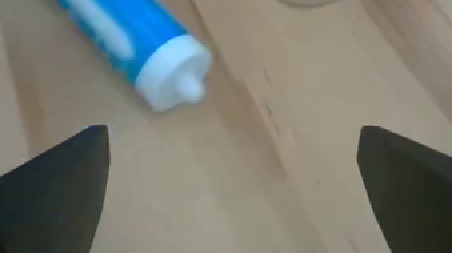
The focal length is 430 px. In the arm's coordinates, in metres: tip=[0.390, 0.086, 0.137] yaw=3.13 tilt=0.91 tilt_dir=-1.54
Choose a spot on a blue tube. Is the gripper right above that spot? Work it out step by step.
Blue tube: pixel (154, 52)
Going straight down, the gripper lands at: (230, 247)
Offset right in the picture ≈ -0.040 m
Offset up in the picture ≈ 0.093 m
Picture right, in the arm's axes = (cos(yaw), sin(yaw)) = (cos(3.13), sin(3.13)) = (-1.000, 0.012)
Picture up, in the arm's axes = (-sin(yaw), cos(yaw)) = (-0.012, -1.000)
Move = offset right × picture right + offset up × picture up = -0.040 × (-1.000, 0.012) + 0.093 × (-0.012, -1.000) = (0.039, -0.093) m
Goal = tip + move = (0.390, 0.086) + (0.039, -0.093) = (0.429, -0.007) m
Length of the move = √(0.039² + (-0.093)²) = 0.101 m
Lined up (within 0.02 m)? 0.101 ≥ 0.02, so no
